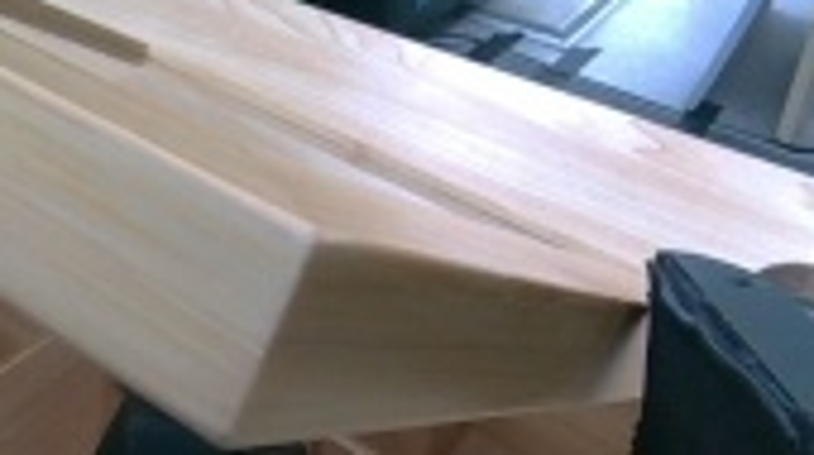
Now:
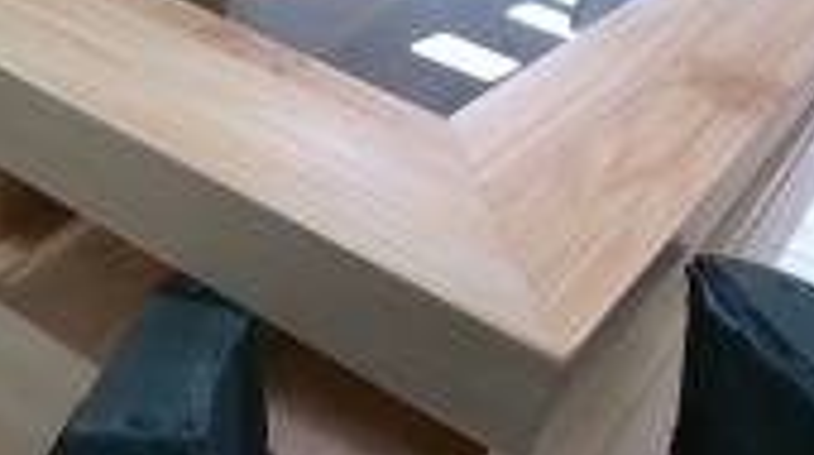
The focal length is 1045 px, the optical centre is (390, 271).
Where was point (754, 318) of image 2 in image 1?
on the gripper
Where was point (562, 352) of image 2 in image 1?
moved
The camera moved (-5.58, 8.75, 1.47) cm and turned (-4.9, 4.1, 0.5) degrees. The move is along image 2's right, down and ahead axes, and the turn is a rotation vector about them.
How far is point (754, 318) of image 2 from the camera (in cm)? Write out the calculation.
In image 1: it moves with the camera, so can't triangulate
Estimated depth ≈ 8.7 cm
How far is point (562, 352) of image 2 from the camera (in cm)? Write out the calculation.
In image 1: it moved, so can't triangulate
Estimated depth ≈ 7.7 cm
